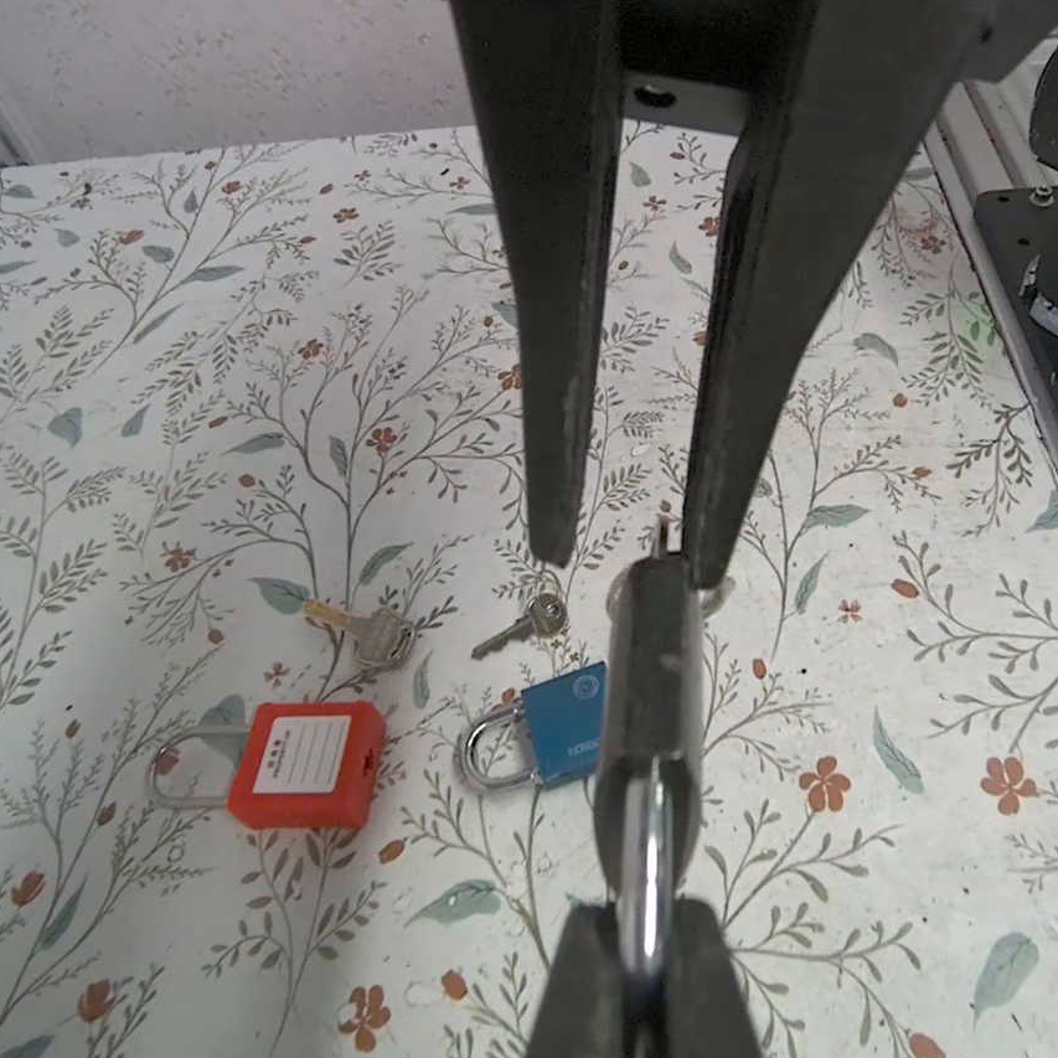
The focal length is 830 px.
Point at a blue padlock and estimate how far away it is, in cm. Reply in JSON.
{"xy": [556, 708], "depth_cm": 31.3}
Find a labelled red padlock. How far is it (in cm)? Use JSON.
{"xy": [308, 765], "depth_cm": 30.2}
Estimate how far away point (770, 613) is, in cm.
34.5
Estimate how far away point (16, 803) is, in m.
0.325
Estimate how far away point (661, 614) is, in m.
0.104
